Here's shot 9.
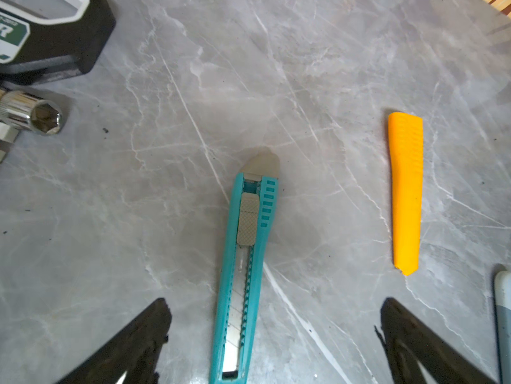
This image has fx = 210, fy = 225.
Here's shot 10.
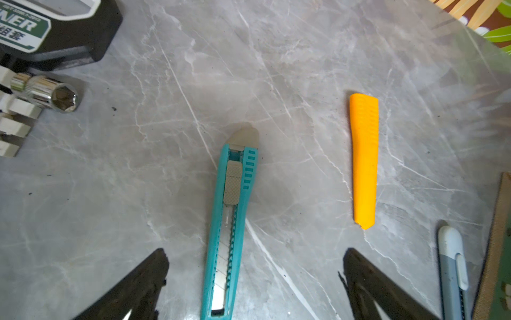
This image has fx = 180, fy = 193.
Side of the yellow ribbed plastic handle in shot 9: right.
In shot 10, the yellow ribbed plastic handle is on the right.
